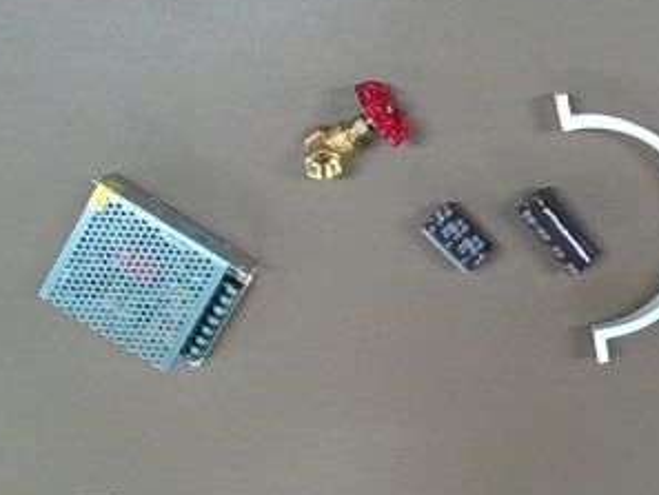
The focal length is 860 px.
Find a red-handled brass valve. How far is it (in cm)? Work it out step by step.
Location: (329, 143)
Edge pixels: (306, 150), (395, 106)
Size in the image = √((395 − 306)² + (150 − 106)²) = 99 px
Physical size ≈ 7.2 cm
Distance from the camera = focal length × physical size ÷ size in the image = 860 × 7.2 ÷ 99 = 62.5 cm
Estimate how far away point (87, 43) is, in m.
0.630
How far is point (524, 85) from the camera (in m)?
0.621
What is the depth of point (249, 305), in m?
0.660
